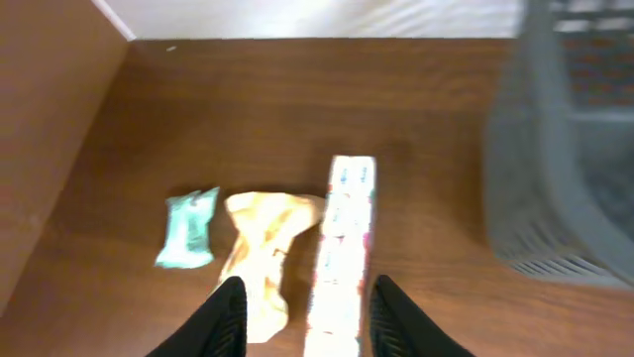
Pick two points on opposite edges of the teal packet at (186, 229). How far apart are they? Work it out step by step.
True size ≈ 10.8 cm
Endpoints: (183, 268), (190, 193)
Size in the image = √((190 - 183)² + (268 - 193)²) = 75 px
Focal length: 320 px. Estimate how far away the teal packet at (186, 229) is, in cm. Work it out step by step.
Depth = focal length · true size / size in the image = 320 · 10.8 / 75 = 46.1 cm
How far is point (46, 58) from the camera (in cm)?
53.3
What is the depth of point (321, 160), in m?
0.51
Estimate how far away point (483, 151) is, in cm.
47.0
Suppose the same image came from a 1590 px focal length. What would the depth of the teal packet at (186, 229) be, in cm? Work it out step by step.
Depth = focal length · true size / size in the image = 1590 · 10.8 / 75 = 229.0 cm
